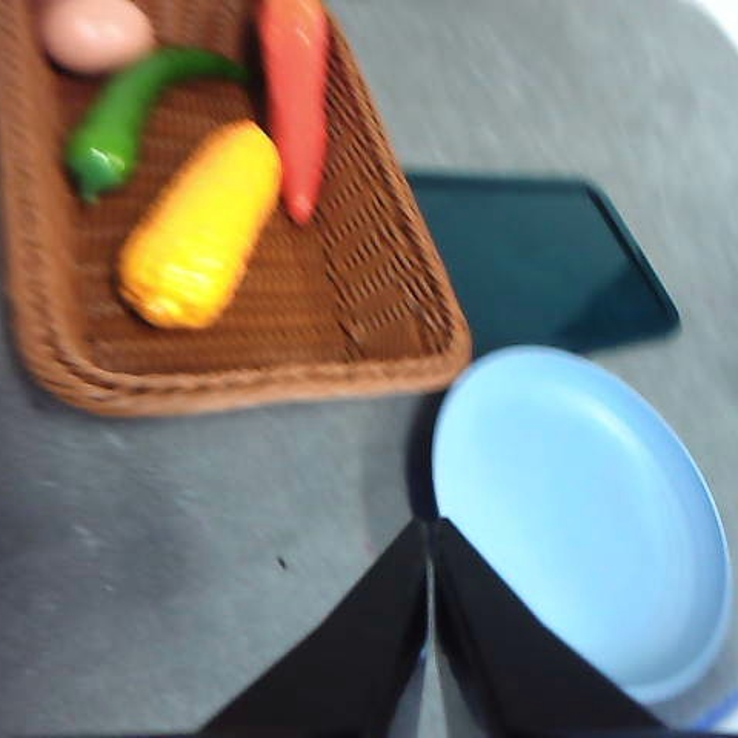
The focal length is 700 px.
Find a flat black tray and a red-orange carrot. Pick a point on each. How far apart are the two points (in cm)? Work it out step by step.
Flat black tray: pixel (537, 262), depth ≈ 52.0 cm
Red-orange carrot: pixel (295, 93), depth ≈ 40.6 cm
Offset in the image plane ≈ 17.7 cm
Depth offset = 52.0 − 40.6 = 11.4 cm
Straight-line distance = √(offset in the image plane² + depth offset²) = √(17.7² + 11.4²) = 21.1 cm
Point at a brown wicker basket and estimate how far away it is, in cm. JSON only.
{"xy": [374, 292], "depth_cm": 38.2}
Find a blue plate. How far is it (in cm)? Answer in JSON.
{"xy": [583, 514], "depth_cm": 41.3}
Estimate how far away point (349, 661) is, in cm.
7.8
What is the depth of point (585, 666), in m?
0.076
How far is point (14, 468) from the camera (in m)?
0.283
